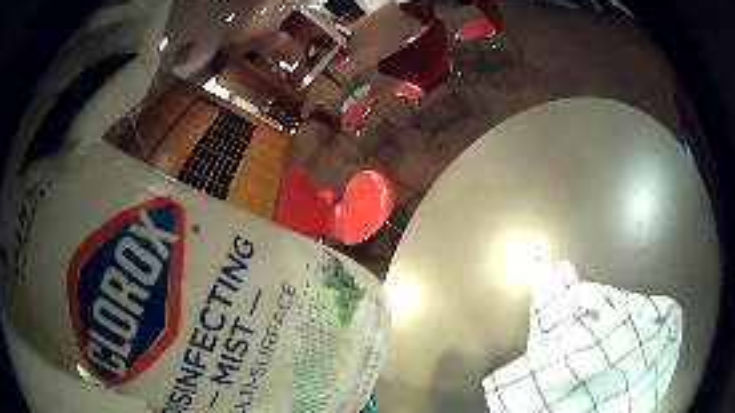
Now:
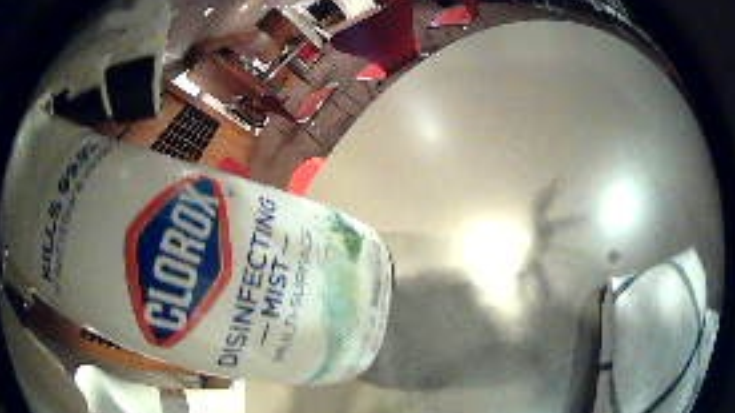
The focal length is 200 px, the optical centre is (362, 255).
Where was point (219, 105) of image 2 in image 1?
[252, 107]
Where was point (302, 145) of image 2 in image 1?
[341, 147]
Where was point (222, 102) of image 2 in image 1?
[254, 105]
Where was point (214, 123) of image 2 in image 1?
[249, 125]
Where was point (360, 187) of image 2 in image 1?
[445, 226]
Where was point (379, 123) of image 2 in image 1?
[451, 189]
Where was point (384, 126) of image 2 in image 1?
[454, 192]
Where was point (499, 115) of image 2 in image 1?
[508, 198]
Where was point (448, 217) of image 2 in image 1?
[483, 245]
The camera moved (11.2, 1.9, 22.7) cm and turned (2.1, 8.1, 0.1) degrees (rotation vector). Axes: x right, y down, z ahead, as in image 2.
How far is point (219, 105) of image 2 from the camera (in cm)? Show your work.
In image 1: (252, 107)
Lens distortion: too large to triangulate
Depth by eye ≈ 282.8 cm
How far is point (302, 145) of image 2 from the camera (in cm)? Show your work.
In image 1: (341, 147)
Lens distortion: too large to triangulate
Depth by eye ≈ 214.8 cm
